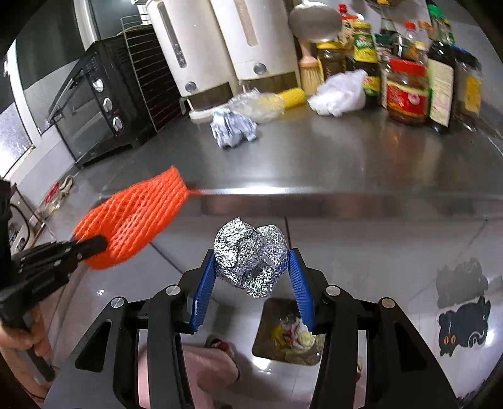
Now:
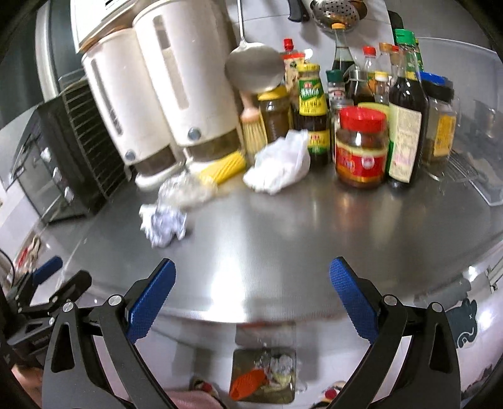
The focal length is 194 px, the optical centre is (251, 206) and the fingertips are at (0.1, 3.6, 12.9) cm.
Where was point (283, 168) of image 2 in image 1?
[345, 94]
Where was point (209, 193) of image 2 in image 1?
[276, 111]
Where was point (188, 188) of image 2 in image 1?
[257, 103]
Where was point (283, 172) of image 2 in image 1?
[345, 97]
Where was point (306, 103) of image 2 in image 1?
[361, 52]
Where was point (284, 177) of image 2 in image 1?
[346, 102]
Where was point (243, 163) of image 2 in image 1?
[302, 99]
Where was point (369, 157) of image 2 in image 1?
[415, 95]
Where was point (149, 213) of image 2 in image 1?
[221, 112]
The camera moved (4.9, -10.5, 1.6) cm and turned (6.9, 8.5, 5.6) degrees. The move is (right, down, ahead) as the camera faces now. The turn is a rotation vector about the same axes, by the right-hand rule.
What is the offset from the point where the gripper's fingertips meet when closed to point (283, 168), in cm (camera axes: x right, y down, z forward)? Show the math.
In image 1: (345, 94)
Lens distortion: too large to triangulate
Depth by eye: about 26.6 cm
Right of the camera: about 4.6 cm
Down from the camera: about -5.3 cm
From the fingertips = (right, down, depth) - fingertips = (4.6, -5.3, 26.6) - (0.1, 3.6, 12.9) = (4.5, -8.9, 13.7) cm
Between the fingers? no
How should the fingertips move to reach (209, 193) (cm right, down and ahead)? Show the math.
In image 1: (276, 111)
Lens distortion: too large to triangulate
Depth by eye: about 31.5 cm
Right of the camera = (x - centre x) * depth / focal length = (209 - 251) * 31.5 / 194 = -6.8 cm
Down from the camera = (y - centre y) * depth / focal length = (193 - 206) * 31.5 / 194 = -2.1 cm
From the fingertips = (right, down, depth) - fingertips = (-6.8, -2.1, 31.5) - (0.1, 3.6, 12.9) = (-6.9, -5.7, 18.6) cm
Between the fingers? no
